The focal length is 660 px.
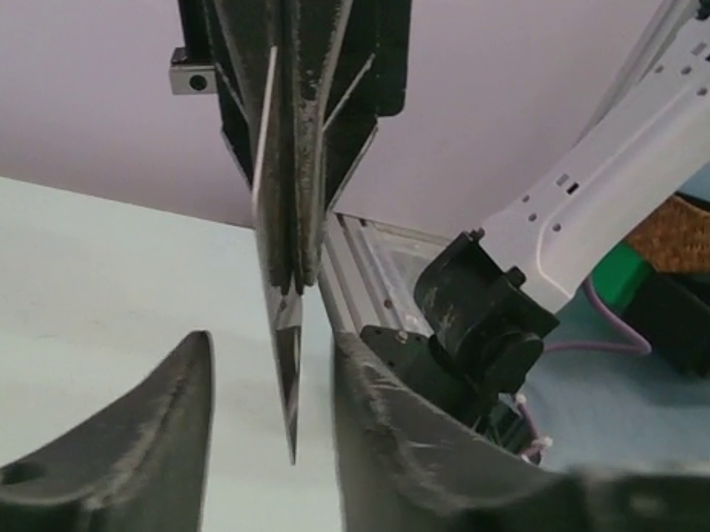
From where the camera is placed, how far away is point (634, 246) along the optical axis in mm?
794

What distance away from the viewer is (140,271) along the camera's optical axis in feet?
1.769

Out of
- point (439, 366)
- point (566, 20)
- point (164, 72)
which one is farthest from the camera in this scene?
point (566, 20)

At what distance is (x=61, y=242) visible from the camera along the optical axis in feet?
1.738

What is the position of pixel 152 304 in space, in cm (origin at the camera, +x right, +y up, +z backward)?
(-16.3, -3.1, -51.1)

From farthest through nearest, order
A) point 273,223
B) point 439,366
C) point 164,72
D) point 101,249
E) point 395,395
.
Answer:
1. point 164,72
2. point 101,249
3. point 439,366
4. point 273,223
5. point 395,395

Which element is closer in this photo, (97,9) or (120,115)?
(97,9)

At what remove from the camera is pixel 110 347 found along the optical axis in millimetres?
456

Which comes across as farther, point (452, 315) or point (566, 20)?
point (566, 20)

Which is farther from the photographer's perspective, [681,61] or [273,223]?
[681,61]

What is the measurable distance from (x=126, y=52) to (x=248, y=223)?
0.233 meters

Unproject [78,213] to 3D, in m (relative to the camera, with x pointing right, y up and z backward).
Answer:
(-0.251, 0.048, -0.572)

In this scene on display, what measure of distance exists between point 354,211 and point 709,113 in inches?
17.17

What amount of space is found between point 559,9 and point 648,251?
0.941 feet

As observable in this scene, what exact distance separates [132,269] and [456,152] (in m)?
0.405

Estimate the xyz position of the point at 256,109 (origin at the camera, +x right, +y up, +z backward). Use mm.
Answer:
(-25, 39, -162)

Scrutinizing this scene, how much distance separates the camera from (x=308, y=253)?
15.9 centimetres

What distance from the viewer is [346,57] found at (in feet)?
0.639

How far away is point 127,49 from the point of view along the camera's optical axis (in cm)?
61.0

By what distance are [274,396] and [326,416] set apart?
0.136 feet

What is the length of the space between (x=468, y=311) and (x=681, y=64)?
196 mm

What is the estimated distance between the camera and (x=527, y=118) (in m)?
0.767

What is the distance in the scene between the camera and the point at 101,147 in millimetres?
658
